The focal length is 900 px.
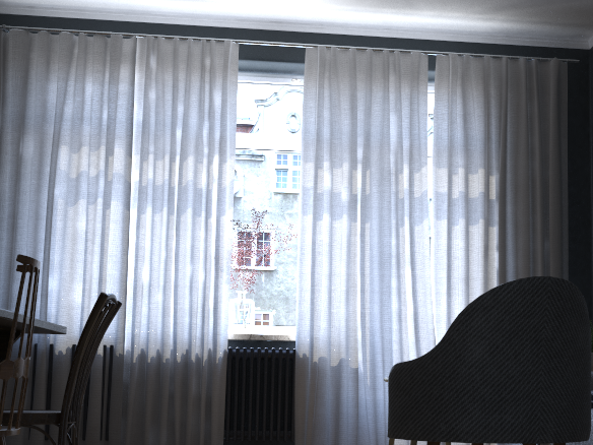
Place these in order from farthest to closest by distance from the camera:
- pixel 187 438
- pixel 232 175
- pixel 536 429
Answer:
pixel 232 175 → pixel 187 438 → pixel 536 429

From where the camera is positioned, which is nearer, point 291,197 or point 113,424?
point 113,424

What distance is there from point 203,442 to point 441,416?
348 centimetres

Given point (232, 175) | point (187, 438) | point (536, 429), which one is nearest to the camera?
point (536, 429)

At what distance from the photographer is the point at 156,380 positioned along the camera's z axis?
18.9ft

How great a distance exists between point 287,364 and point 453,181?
1638 millimetres

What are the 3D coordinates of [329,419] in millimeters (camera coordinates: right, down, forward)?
(209, 1254, 5692)

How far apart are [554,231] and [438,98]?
1205 millimetres

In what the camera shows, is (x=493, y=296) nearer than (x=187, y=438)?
Yes

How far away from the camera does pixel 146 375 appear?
5.72 meters

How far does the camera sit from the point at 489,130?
6.07 m

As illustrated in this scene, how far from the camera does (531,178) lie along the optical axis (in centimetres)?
606

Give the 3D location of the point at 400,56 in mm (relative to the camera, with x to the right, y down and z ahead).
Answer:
(713, -1131, 6185)

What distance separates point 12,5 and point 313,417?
11.1ft

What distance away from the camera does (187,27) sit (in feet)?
20.9

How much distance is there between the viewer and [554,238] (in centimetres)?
595

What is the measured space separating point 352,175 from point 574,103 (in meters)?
1.74

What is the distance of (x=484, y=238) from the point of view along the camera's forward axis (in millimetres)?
5979

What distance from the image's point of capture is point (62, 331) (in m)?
3.63

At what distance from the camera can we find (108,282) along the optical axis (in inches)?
232

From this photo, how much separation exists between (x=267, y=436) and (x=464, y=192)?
208 centimetres

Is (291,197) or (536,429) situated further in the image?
(291,197)

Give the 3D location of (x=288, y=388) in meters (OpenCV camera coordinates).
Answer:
(-0.05, 1.10, 5.94)
